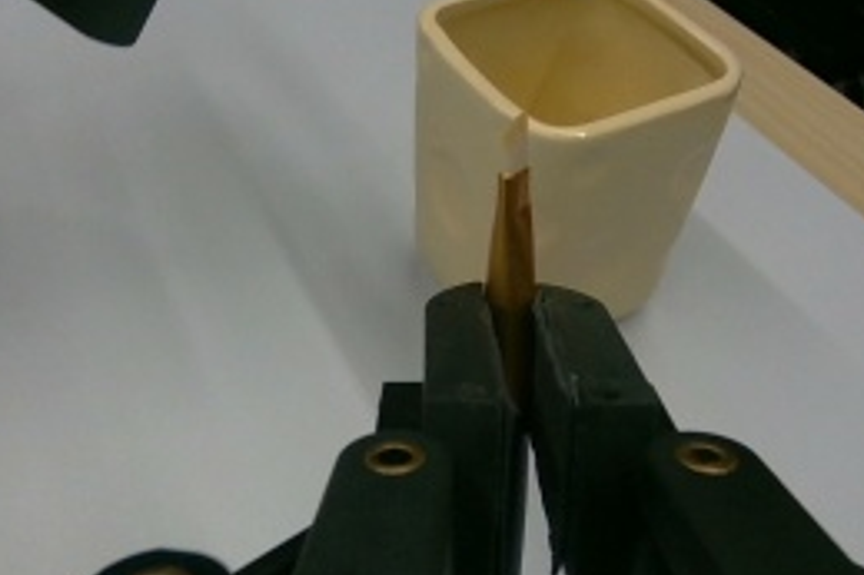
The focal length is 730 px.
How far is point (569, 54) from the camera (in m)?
0.272
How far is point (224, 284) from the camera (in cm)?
29.7
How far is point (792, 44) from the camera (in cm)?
147.2
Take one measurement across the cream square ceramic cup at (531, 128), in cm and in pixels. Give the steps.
Actual size ≈ 9.4 cm
Edge pixels: (417, 108), (709, 160)
Apparent size = √((709 - 417)² + (160 - 108)²) = 297 px
